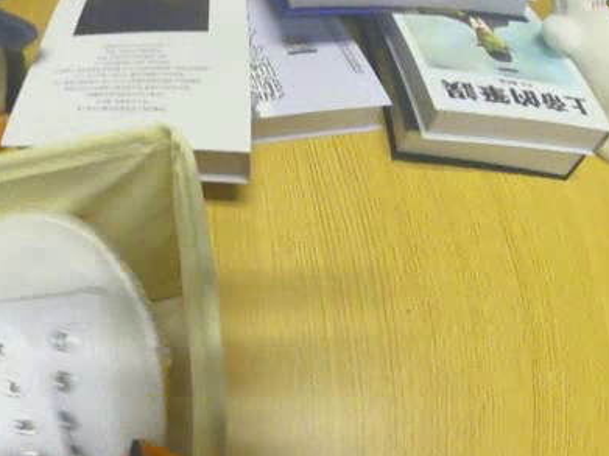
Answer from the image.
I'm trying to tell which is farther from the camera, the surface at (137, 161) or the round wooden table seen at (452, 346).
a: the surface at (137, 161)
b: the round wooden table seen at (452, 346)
b
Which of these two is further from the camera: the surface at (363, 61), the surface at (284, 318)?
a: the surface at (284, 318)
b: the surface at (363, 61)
b
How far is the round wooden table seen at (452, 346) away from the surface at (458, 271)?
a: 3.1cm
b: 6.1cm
b
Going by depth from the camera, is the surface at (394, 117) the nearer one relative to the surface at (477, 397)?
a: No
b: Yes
a
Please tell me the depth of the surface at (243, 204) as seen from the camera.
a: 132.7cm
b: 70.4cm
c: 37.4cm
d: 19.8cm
c
